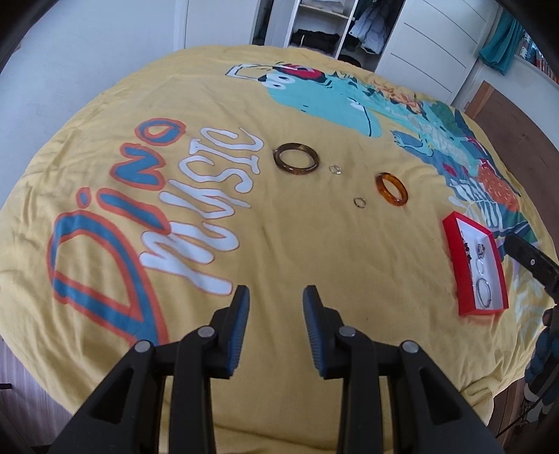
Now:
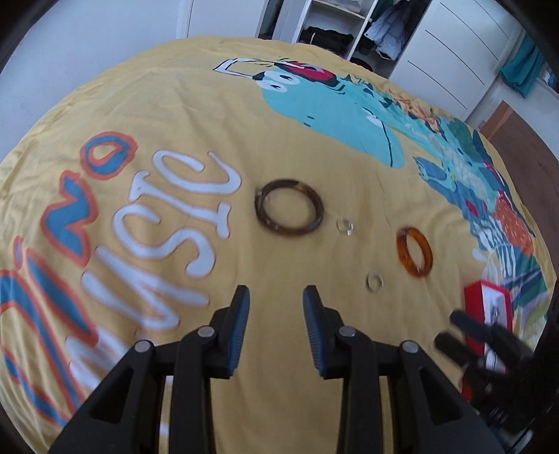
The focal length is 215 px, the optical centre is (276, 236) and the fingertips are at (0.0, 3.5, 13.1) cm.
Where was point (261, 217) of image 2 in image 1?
[279, 163]
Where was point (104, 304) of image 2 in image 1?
[181, 206]
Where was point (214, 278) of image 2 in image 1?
[253, 193]
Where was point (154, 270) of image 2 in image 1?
[215, 187]
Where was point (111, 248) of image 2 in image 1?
[180, 180]
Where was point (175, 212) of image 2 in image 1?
[223, 159]
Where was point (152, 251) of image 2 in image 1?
[212, 178]
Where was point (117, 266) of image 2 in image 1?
[186, 188]
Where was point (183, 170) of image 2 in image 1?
[223, 138]
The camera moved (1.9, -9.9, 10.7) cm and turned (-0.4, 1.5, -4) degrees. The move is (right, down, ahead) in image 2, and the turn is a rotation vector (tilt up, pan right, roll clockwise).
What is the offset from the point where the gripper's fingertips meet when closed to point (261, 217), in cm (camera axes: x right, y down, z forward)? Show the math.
Same point in image 1: (279, 163)
Lens distortion: too large to triangulate
Depth ≈ 22.0 cm
Right of the camera = (x - centre x) · depth / focal length = (261 - 276) · 22.0 / 215 = -1.5 cm
Down from the camera = (y - centre y) · depth / focal length = (217 - 236) · 22.0 / 215 = -1.9 cm
From the fingertips = (right, down, depth) - fingertips = (-1.5, -1.9, 22.0) - (0.0, 3.5, 13.1) = (-1.5, -5.4, 8.9) cm
Between the fingers? no
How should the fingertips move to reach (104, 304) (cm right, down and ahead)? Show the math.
Same point in image 1: (181, 206)
Lens distortion: too large to triangulate
Depth ≈ 12.6 cm
Right of the camera ≈ -13.9 cm
Down from the camera ≈ 5.6 cm
From the fingertips = (right, down, depth) - fingertips = (-13.9, 5.6, 12.6) - (0.0, 3.5, 13.1) = (-13.9, 2.1, -0.5) cm
Between the fingers? no
